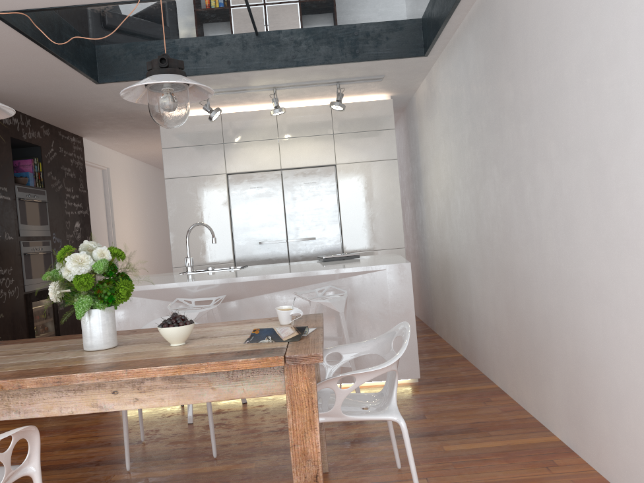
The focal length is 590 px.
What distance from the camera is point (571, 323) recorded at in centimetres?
265

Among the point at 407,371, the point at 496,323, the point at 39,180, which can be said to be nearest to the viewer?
the point at 496,323

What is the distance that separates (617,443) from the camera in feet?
7.57

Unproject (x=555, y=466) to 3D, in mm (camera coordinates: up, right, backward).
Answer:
(-1003, 1042, -2593)

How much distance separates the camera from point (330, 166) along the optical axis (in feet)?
19.7

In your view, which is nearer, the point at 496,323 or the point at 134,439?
the point at 134,439

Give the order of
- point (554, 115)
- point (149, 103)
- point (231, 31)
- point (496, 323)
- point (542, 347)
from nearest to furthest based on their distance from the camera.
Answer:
point (149, 103) → point (554, 115) → point (542, 347) → point (496, 323) → point (231, 31)

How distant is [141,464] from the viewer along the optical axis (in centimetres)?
307

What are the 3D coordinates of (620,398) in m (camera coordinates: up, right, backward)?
(-0.61, 1.15, -2.25)

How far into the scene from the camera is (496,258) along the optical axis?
12.2 ft

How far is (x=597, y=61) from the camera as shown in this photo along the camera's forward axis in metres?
2.21

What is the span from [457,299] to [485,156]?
1.57 meters

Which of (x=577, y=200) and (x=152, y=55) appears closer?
(x=577, y=200)

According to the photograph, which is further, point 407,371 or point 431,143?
point 431,143

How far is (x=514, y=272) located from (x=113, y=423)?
2732 millimetres

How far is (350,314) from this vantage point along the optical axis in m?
4.12

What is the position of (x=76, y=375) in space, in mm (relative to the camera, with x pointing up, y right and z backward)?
(-437, -804, -1920)

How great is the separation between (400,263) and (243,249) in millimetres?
2358

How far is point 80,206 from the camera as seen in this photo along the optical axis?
21.9 feet

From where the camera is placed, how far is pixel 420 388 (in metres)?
4.03

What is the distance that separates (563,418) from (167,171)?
4.48 m

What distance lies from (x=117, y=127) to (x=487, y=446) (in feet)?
17.4

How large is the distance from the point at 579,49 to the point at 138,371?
207 centimetres
